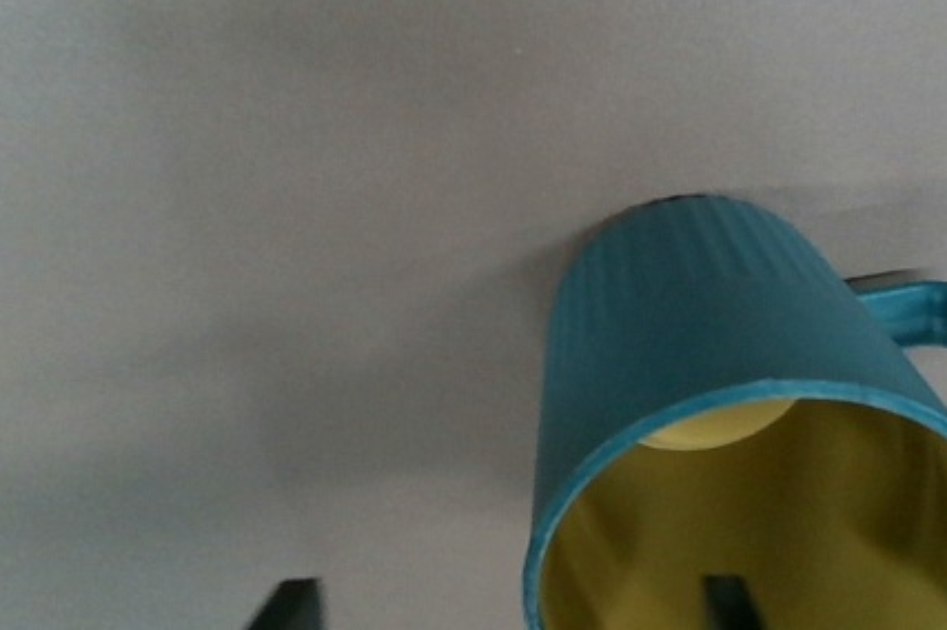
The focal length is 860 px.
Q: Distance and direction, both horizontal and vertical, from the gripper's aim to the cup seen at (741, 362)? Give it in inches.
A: 1.5 inches right and 2.1 inches up to line up with the cup seen at (741, 362).
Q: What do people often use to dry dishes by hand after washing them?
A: A dish towel.
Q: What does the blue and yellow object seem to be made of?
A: Probably plastic.
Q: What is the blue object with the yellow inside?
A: It is a mug with a handle.
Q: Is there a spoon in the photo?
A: No, there isn't.
